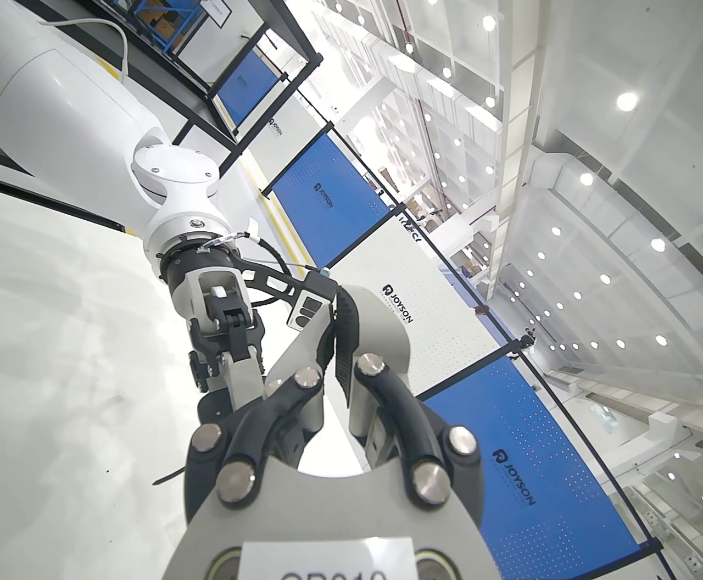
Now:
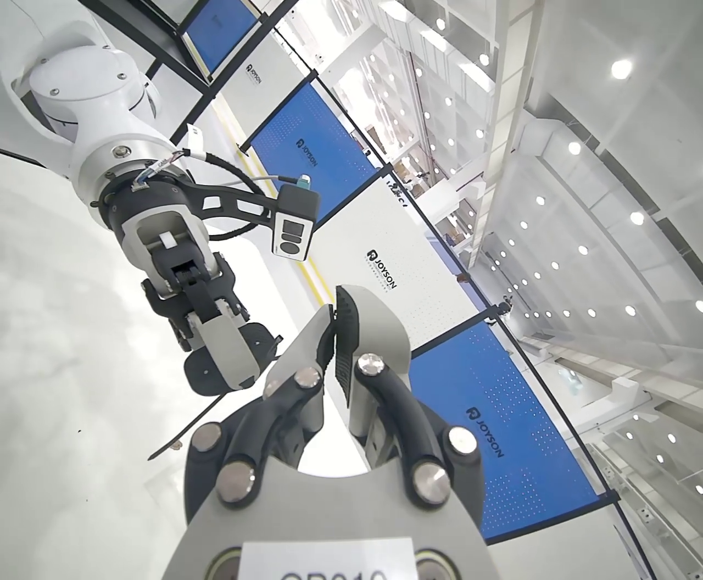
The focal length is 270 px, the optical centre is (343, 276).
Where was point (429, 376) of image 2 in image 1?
[451, 417]
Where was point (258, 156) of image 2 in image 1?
[278, 200]
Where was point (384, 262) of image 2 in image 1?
[399, 296]
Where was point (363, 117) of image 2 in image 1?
[376, 160]
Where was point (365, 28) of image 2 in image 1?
[376, 81]
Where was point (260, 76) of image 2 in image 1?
[281, 128]
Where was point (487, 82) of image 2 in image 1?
[494, 122]
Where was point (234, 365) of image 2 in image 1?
hidden
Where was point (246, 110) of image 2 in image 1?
[268, 159]
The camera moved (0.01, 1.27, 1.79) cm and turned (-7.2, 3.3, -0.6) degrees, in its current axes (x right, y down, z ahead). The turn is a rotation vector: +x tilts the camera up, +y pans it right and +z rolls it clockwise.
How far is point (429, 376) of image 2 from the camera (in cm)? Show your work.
Same point in image 1: (451, 417)
Lens distortion: small
With the camera's turn undone = (451, 417) rotated by (7.2, -3.3, 0.6) degrees = (427, 375)
Disparity in x = 427 - 429 = -2 px, too small to triangulate
Estimated depth: about 160.9 cm
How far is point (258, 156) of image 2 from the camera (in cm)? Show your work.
Same point in image 1: (278, 200)
Lens distortion: small
With the camera's turn undone = (278, 200) rotated by (7.2, -3.3, 0.6) degrees = (259, 159)
Disparity in y = 159 - 156 = 3 px, too small to triangulate
Estimated depth: about 206.7 cm
